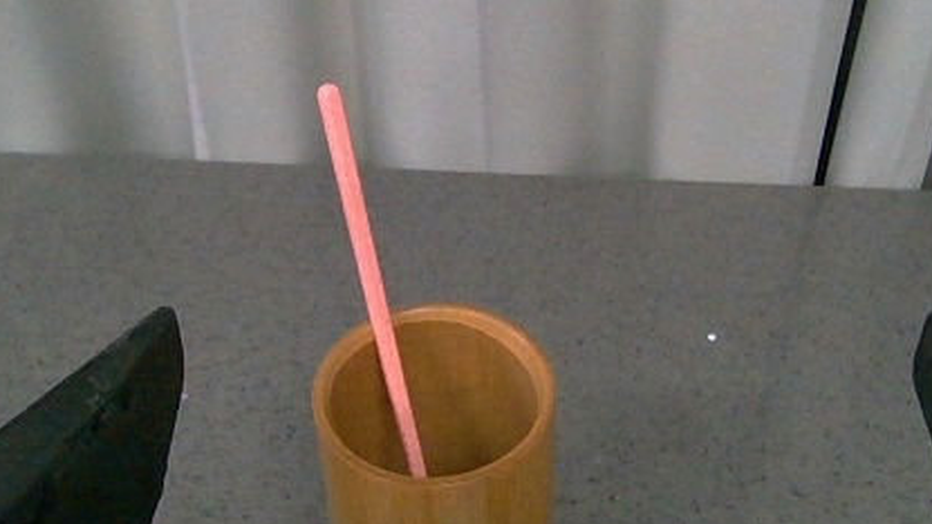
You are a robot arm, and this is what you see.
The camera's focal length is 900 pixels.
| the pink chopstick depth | 0.31 metres |
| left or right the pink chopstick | left |
